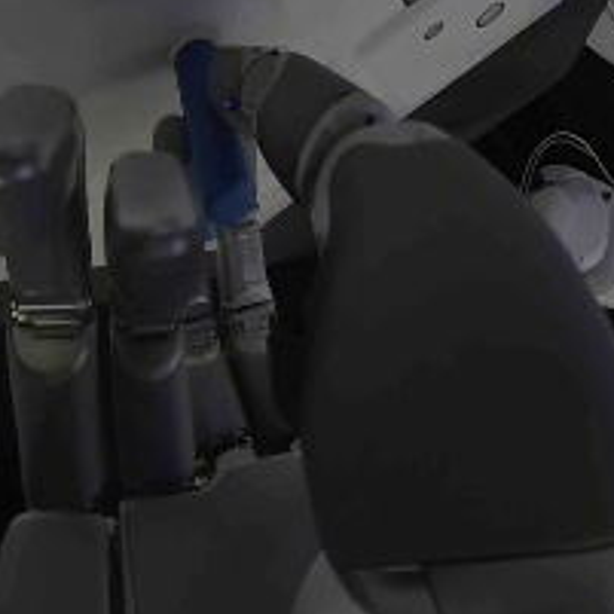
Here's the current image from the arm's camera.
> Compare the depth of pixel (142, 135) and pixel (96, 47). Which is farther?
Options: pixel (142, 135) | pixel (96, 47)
pixel (142, 135)
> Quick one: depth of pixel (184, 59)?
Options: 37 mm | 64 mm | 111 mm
111 mm
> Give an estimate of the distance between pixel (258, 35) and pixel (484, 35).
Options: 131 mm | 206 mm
206 mm
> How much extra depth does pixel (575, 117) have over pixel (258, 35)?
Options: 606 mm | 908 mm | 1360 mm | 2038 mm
1360 mm
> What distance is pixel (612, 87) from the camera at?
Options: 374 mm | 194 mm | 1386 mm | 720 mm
1386 mm
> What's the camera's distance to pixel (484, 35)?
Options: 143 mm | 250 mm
250 mm
